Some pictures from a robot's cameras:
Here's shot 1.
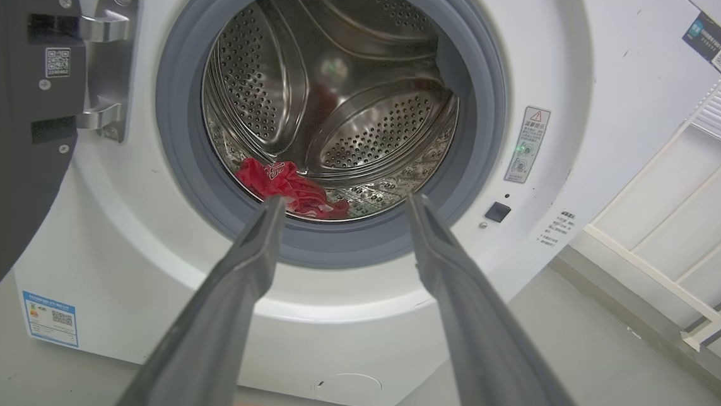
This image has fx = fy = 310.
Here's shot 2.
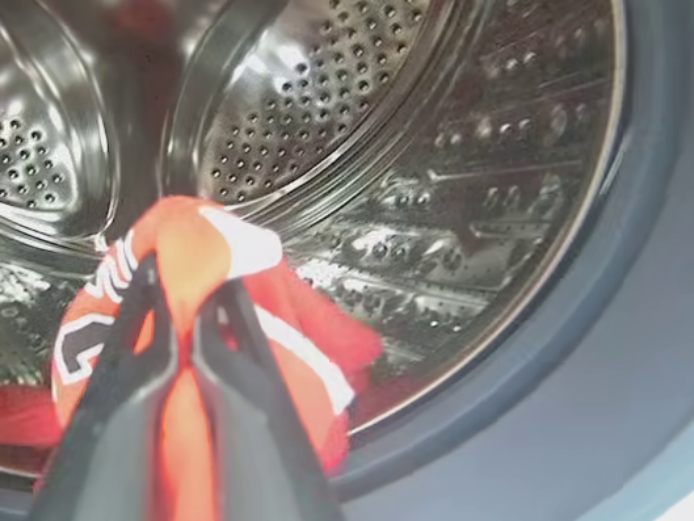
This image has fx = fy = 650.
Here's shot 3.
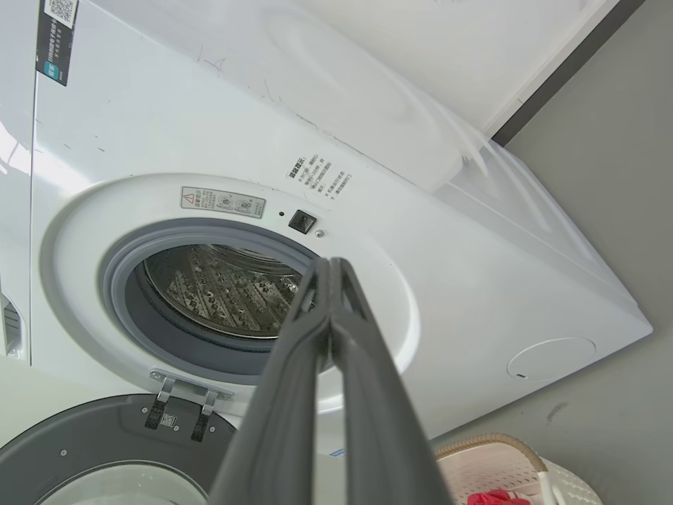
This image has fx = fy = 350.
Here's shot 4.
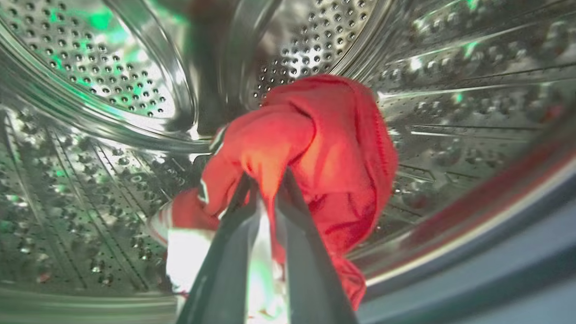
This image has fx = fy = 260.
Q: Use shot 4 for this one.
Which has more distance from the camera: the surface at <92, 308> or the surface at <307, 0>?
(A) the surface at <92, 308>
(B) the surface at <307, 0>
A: B
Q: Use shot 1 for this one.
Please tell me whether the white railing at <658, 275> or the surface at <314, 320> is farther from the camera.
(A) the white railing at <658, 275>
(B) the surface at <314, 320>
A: A
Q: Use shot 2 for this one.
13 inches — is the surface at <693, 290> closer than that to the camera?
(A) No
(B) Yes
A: B
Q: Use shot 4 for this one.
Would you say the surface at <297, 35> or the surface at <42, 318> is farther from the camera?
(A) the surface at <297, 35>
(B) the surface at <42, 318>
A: A
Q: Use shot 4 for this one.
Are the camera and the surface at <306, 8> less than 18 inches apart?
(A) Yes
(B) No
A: A
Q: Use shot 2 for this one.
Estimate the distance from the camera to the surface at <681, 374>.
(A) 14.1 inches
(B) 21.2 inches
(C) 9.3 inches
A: C
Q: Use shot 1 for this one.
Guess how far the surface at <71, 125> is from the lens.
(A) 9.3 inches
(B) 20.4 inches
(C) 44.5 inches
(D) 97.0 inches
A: A
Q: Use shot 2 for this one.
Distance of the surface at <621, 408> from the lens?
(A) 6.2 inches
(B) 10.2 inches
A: B
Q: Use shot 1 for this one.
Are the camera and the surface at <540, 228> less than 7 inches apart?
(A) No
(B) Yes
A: A
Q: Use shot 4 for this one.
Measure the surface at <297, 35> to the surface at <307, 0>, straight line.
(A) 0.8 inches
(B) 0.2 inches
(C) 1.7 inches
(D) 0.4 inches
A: C
